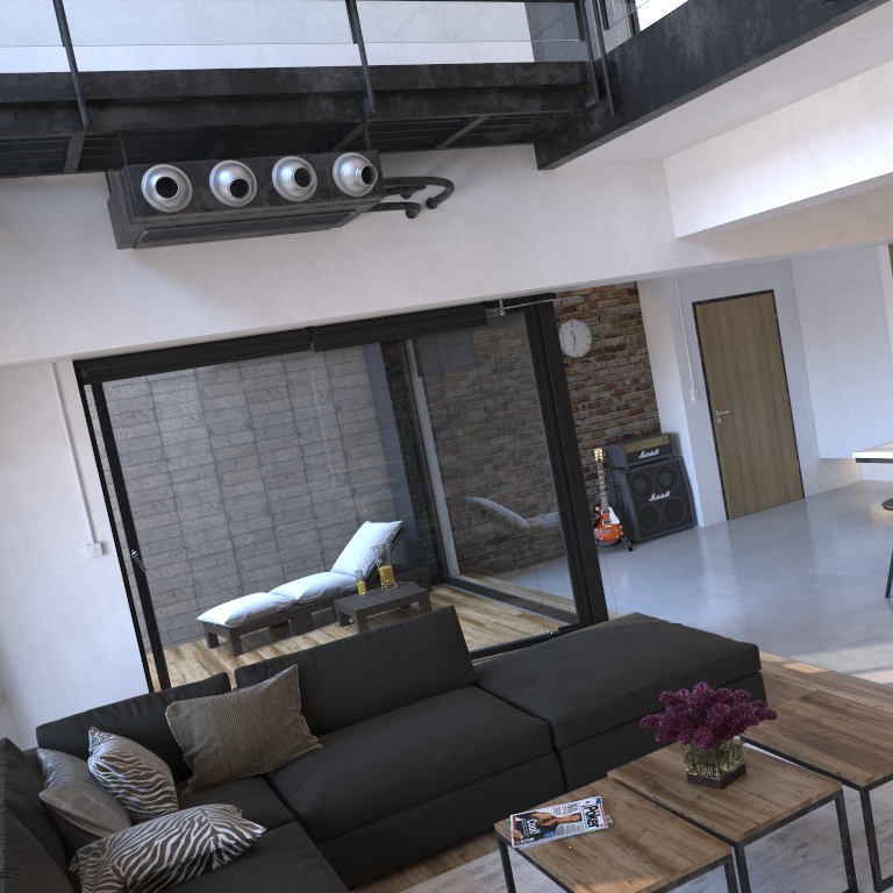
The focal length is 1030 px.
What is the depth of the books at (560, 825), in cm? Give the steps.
Opposite edges: (510, 833), (604, 810)
Actual span ≈ 28.5 cm
Span in pixels = √((604 - 510)² + (833 - 810)²) = 97 px
Distance = focal length · actual span / span in pixels = 1030 · 28.5 / 97 = 302.6 cm
